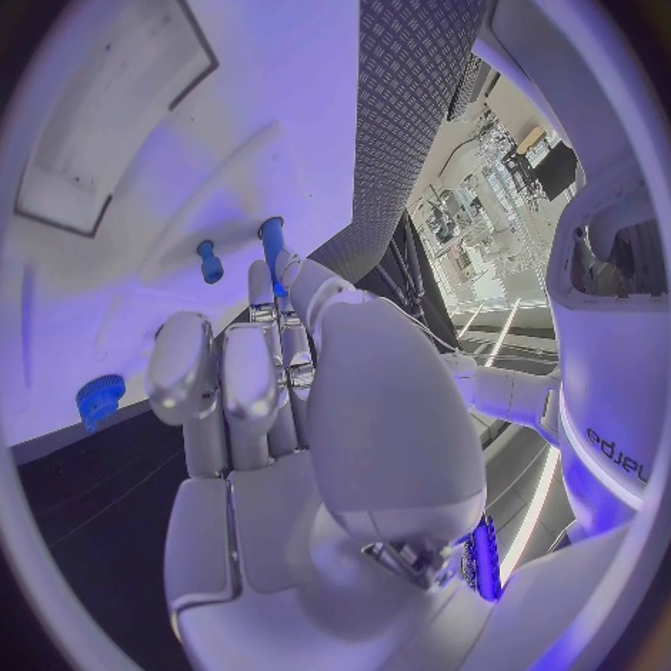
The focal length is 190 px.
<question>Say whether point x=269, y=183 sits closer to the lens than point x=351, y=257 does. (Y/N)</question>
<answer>Y.</answer>
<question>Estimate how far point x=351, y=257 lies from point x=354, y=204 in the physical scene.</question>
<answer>16.8 cm.</answer>
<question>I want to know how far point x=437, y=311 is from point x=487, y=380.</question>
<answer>107.1 cm.</answer>
